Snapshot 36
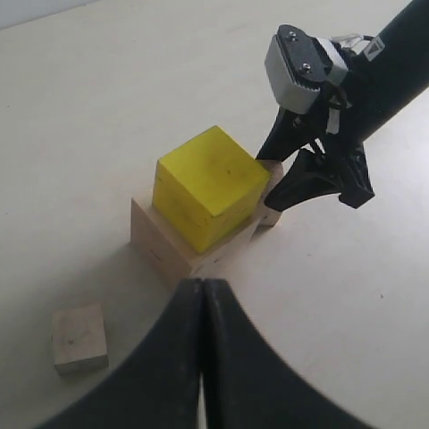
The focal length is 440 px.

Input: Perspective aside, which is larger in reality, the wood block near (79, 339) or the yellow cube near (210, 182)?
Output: the yellow cube
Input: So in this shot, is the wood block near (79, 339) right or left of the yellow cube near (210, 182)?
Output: left
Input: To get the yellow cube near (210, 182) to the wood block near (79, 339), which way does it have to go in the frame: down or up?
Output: down
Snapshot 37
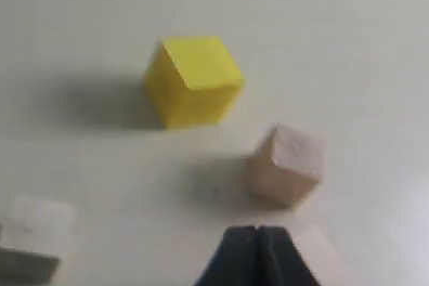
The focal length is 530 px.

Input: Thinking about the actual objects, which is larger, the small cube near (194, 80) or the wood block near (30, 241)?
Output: the small cube
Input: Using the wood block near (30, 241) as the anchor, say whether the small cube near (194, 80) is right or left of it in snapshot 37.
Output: right
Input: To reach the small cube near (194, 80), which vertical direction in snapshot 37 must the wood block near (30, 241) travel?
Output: up
